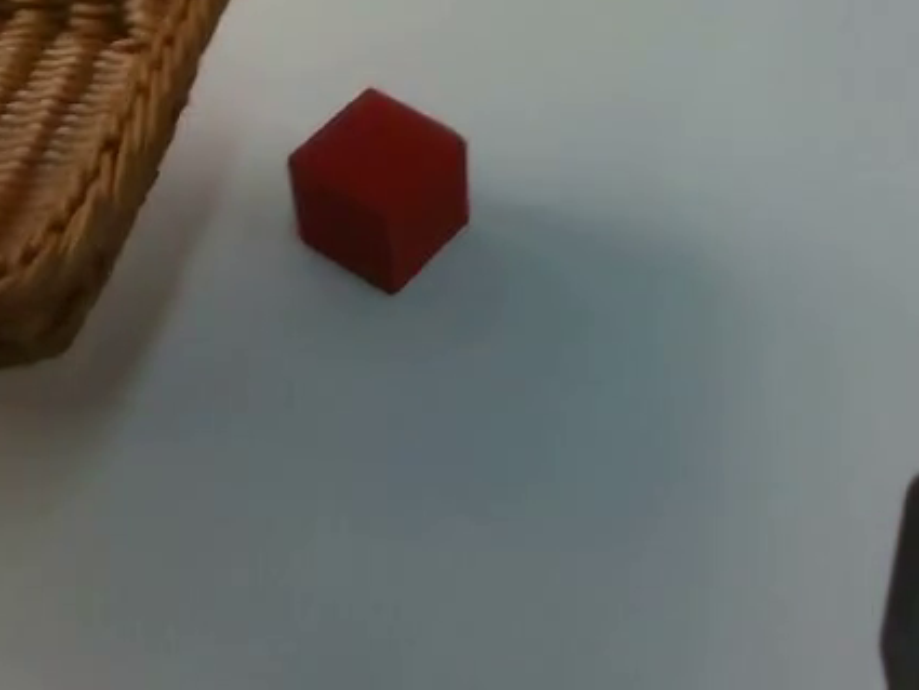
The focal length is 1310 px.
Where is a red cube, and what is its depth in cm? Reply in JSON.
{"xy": [377, 189], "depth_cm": 48.7}
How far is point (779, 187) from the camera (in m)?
0.551
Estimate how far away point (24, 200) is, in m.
0.473
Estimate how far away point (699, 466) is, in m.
0.464
